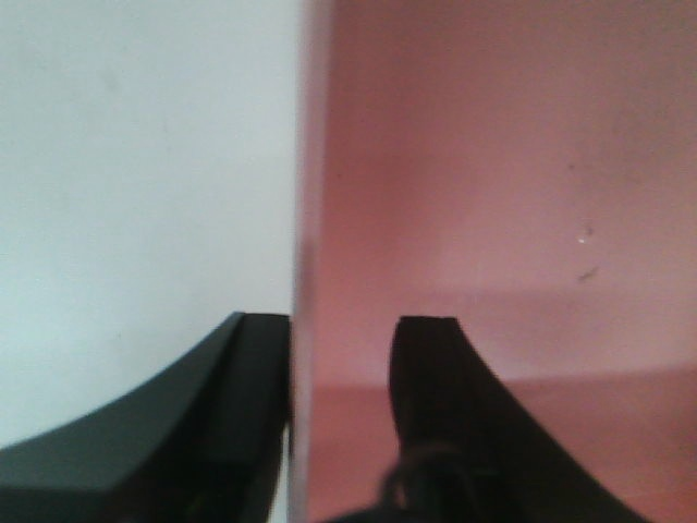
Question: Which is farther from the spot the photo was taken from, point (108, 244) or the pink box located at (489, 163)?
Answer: point (108, 244)

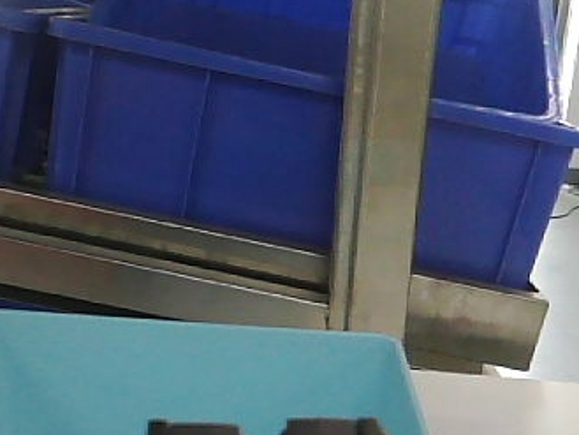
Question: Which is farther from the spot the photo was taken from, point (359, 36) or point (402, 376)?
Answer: point (359, 36)

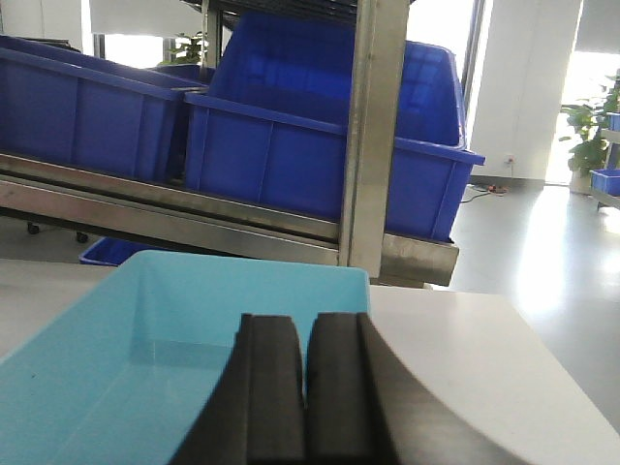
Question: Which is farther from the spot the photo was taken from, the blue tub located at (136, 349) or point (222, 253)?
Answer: point (222, 253)

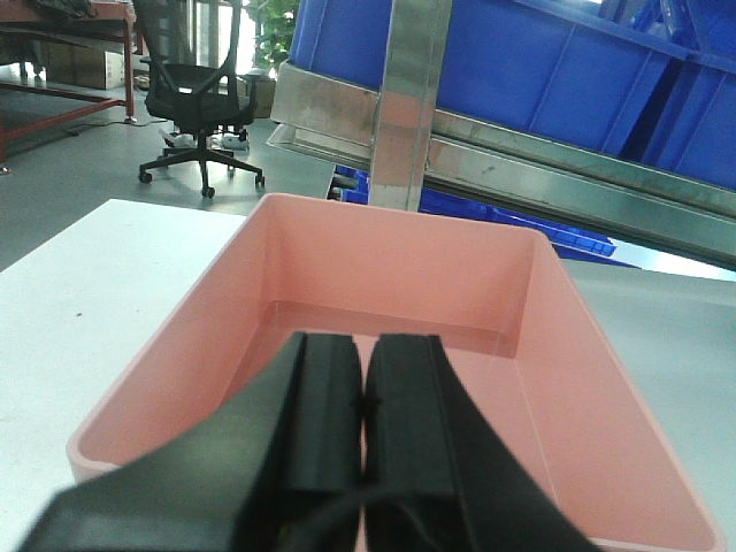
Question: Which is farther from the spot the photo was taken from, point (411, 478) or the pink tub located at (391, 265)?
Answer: the pink tub located at (391, 265)

